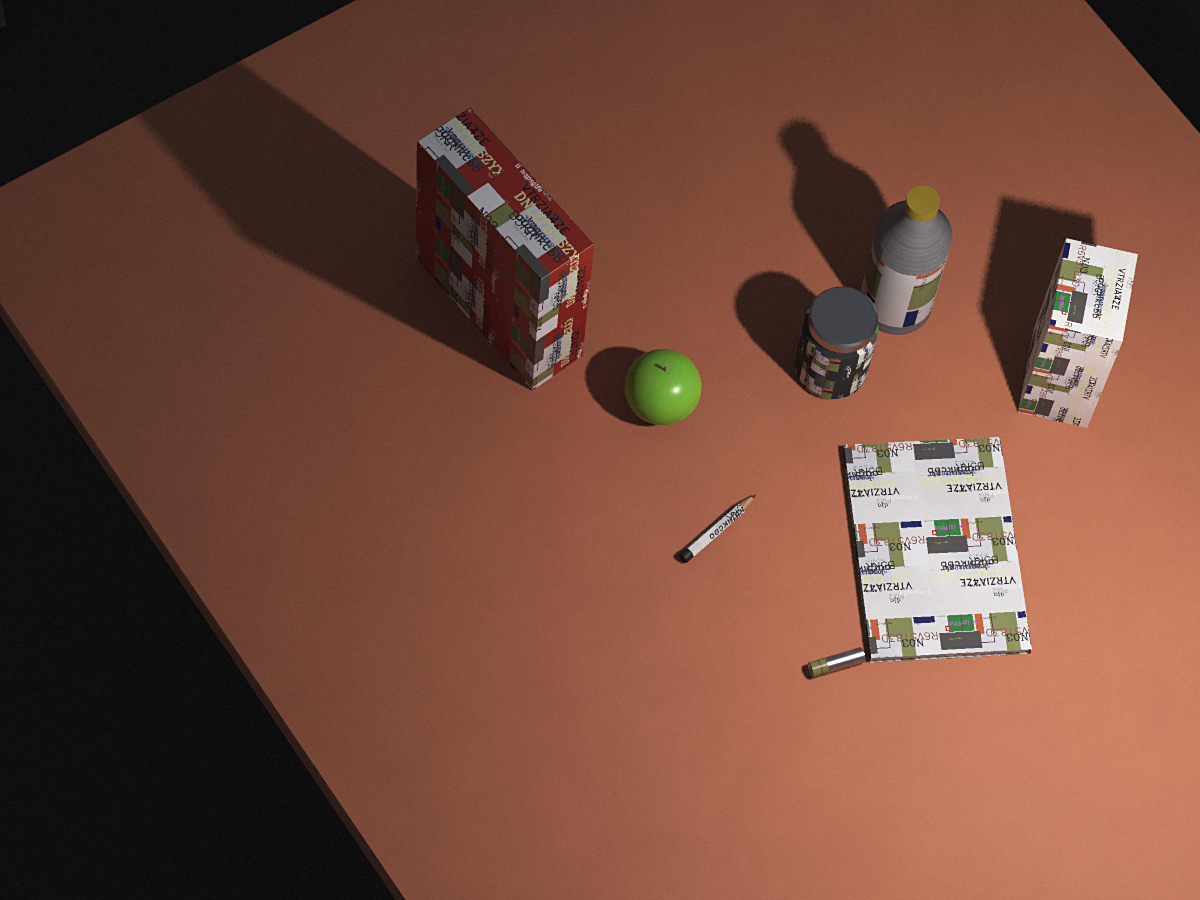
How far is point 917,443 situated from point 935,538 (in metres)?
0.097

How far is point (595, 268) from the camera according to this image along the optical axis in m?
3.161

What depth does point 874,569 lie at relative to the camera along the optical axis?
3024mm

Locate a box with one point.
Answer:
[1078,332]

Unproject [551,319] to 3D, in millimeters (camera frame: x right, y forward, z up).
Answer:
(-43, 2998, 117)

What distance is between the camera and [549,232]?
2.934 m

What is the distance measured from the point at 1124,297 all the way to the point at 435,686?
701 millimetres

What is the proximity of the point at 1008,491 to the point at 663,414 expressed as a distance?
326mm

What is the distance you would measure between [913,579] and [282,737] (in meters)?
0.942

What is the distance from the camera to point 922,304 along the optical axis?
10.181ft

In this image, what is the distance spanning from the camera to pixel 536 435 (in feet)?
10.101

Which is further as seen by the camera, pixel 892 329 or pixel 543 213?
pixel 892 329

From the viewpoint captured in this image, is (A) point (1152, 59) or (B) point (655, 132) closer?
(B) point (655, 132)

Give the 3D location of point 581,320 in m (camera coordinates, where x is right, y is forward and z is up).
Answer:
(-0.017, 3.048, 0.118)

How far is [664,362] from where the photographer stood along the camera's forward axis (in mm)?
3047

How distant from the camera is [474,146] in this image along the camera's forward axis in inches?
116.88

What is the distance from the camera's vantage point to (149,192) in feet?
10.404

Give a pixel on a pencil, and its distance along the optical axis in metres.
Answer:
(715, 530), 3.035 metres

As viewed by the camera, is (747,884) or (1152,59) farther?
(1152,59)
